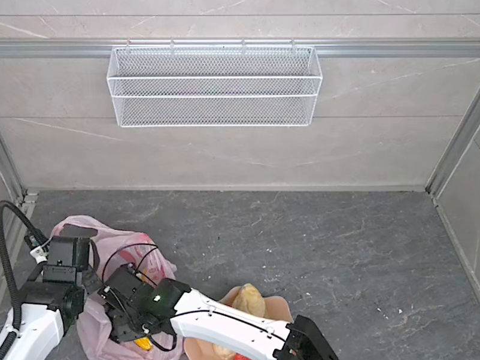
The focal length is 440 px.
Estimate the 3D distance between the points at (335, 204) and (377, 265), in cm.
21.5
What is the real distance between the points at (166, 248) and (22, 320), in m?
0.58
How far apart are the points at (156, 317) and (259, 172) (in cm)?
65.4
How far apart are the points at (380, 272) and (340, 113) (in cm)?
40.3
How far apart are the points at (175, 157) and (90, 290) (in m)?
0.52
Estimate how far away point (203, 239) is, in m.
1.13
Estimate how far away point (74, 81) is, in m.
1.01
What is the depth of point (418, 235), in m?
1.14
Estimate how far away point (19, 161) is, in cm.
119.8
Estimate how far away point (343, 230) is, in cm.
114.8
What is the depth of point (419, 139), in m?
1.15
